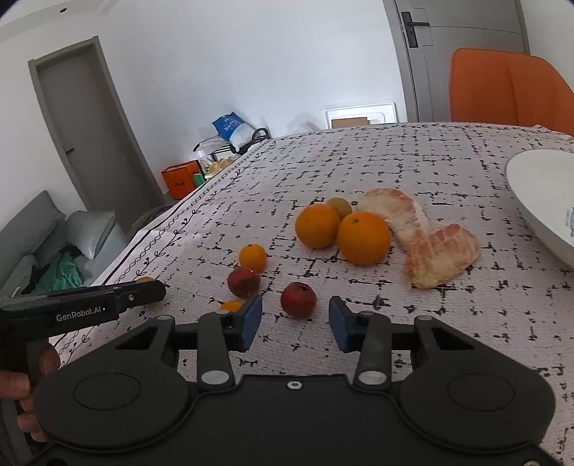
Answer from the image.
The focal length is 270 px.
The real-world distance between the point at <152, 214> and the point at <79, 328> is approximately 272.4 centimeters.
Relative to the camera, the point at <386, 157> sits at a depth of 33.4 centimeters.
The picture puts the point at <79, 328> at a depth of 11.7 centimeters.
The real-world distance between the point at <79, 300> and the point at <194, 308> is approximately 10.5 centimeters.
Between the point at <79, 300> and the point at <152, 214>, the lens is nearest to the point at <79, 300>.
